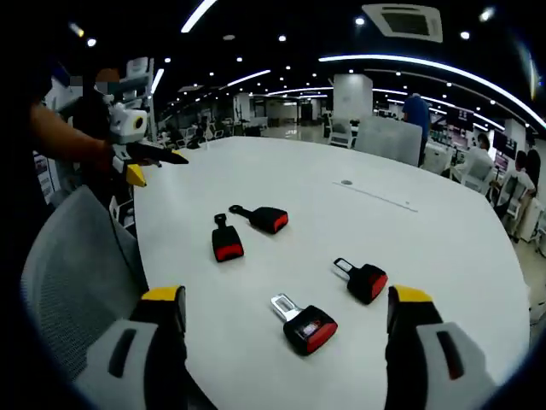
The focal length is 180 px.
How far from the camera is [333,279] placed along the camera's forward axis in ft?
0.807

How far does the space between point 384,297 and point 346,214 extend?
0.225 metres

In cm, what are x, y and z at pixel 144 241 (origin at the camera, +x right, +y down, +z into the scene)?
(-30.8, 7.2, 32.4)

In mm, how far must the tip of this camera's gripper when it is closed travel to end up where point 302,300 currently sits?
114

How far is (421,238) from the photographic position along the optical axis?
0.991 ft

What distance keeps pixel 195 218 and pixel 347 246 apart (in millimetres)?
344

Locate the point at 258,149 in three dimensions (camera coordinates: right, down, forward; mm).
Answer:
(-127, -372, 1078)

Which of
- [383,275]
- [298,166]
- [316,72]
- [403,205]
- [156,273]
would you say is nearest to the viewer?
[383,275]

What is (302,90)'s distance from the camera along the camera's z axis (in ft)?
17.922

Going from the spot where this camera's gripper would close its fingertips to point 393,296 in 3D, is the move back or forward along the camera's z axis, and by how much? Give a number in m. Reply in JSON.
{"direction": "back", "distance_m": 0.042}

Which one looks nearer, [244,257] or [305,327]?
[305,327]

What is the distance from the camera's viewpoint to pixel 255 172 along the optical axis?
674mm

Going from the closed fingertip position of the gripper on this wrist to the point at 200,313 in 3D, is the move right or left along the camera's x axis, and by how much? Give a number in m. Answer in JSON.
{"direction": "left", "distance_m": 0.111}

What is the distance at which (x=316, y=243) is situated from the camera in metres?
0.319

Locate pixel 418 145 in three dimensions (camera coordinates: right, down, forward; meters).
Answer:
(0.844, -0.388, 0.801)

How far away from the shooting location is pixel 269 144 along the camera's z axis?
1.223 m

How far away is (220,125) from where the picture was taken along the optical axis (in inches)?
194.68

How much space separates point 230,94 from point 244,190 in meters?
6.702

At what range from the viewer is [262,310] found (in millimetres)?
207

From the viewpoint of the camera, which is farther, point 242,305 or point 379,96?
point 379,96

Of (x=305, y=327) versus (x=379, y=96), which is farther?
(x=379, y=96)

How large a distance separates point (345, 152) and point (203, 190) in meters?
0.819

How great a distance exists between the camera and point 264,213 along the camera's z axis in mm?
360

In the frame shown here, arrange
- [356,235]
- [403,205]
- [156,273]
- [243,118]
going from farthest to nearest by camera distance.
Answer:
1. [243,118]
2. [403,205]
3. [356,235]
4. [156,273]

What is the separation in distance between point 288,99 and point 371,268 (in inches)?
269.04

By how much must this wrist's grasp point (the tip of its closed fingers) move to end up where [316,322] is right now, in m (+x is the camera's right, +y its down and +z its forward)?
(0.036, 0.059, 0.038)

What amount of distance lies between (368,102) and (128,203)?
229.82 inches
